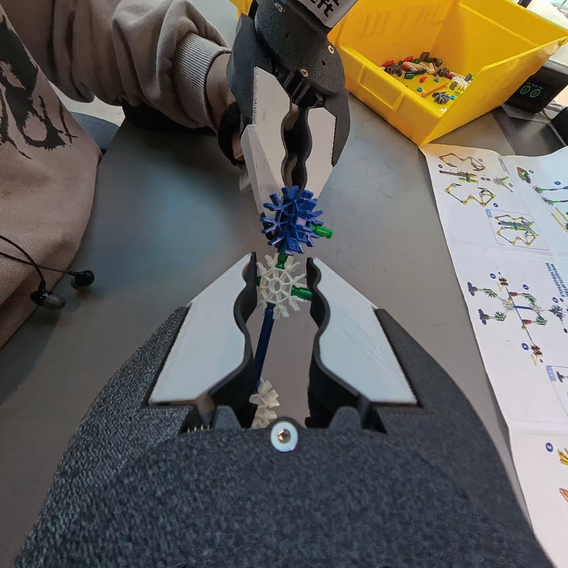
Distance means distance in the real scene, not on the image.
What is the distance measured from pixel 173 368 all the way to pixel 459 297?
0.281 meters

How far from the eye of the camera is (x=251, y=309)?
0.357ft

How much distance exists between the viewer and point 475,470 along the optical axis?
50mm

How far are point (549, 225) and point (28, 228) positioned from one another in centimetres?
55.2

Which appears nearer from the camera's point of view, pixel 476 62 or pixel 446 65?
pixel 476 62

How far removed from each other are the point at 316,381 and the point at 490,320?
0.258m

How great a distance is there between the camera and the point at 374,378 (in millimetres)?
69

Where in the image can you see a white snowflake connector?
(278,285)

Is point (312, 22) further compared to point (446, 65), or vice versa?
point (446, 65)

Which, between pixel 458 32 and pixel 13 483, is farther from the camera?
pixel 458 32

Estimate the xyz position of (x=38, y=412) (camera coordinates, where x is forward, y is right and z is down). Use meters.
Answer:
(0.162, -0.166, 0.087)

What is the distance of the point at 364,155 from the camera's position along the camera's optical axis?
0.331 meters

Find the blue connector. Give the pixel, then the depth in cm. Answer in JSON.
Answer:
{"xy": [292, 224], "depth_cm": 13.3}

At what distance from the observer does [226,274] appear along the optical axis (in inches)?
4.50

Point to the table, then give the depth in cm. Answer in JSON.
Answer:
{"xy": [414, 237], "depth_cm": 27.8}

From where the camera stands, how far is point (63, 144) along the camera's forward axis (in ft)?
0.722

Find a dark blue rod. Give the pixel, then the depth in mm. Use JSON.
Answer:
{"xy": [264, 347], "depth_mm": 141}

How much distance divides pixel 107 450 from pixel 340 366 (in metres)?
0.060

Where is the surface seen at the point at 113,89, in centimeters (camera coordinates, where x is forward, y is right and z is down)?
(26.6, -19.1, -21.8)

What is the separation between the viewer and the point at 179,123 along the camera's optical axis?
0.295m

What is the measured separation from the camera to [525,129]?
16.67 inches
